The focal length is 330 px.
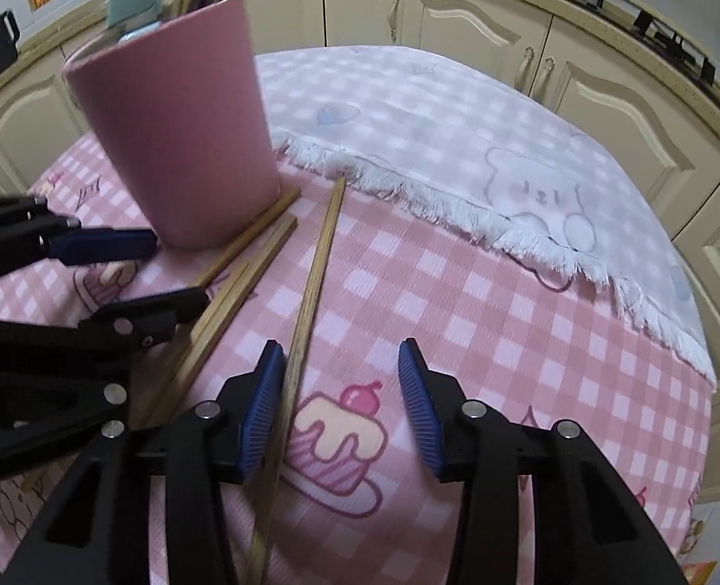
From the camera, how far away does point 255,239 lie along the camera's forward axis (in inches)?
6.07

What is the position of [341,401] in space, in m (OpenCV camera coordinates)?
(-0.007, 0.042, 0.122)

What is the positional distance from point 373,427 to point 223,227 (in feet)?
0.37

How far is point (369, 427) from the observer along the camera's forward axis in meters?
0.12

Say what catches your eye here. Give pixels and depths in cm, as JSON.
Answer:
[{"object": "chopstick", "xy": [309, 288], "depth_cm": 14.2}, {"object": "white fringed bear-print cloth", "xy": [499, 149], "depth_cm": 18.8}, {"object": "cup", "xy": [179, 133], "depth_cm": 9.6}]

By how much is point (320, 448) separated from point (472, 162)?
175 millimetres

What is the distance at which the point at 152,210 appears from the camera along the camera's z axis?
12.6 cm

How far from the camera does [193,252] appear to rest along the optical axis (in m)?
0.15

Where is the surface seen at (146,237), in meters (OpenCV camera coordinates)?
(-0.108, -0.026, 0.139)

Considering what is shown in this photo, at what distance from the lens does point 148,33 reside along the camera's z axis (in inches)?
2.34

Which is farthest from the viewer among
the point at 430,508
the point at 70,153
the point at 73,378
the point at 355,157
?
the point at 70,153

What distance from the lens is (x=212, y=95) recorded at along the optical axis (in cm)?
9.4

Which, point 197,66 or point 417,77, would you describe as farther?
point 417,77

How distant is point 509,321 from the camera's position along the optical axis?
0.453ft

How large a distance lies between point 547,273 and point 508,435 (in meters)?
0.11

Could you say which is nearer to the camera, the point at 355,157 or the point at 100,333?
the point at 100,333

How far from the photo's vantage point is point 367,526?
3.90 inches

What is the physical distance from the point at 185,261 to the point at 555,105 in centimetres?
66.4
